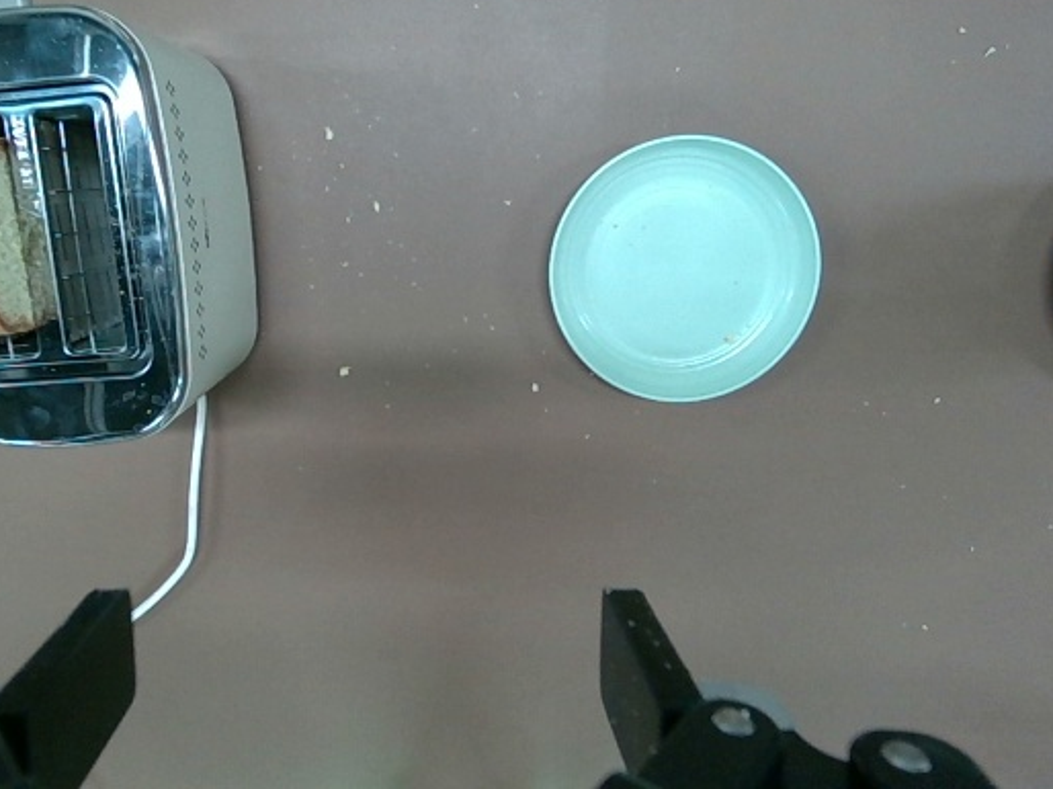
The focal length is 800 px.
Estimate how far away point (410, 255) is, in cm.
61.6
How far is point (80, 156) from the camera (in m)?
0.457
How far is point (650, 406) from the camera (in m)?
0.625
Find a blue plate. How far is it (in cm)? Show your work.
Pixel: (685, 255)
Endpoints: (550, 268), (820, 268)
Apparent size = 820 - 550 = 270 px
True size ≈ 19.8 cm
Depth = focal length · true size / apparent size = 800 · 19.8 / 270 = 58.7 cm
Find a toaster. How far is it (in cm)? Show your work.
Pixel: (115, 121)
Endpoints: (48, 6), (110, 438)
Apparent size = √((110 - 48)² + (438 - 6)²) = 436 px
True size ≈ 24.2 cm
Depth = focal length · true size / apparent size = 800 · 24.2 / 436 = 44.4 cm
